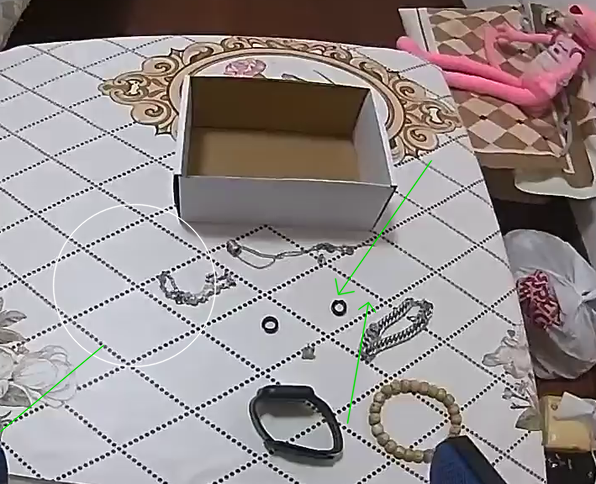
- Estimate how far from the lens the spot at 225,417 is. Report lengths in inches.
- roughly 14.6 in
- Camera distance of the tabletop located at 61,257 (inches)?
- roughly 16.2 in
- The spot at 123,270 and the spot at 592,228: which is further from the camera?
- the spot at 592,228
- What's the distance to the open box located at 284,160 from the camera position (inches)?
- roughly 19.7 in
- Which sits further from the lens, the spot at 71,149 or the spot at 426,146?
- the spot at 426,146
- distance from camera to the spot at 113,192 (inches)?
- roughly 17.9 in
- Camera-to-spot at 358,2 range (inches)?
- roughly 57.4 in
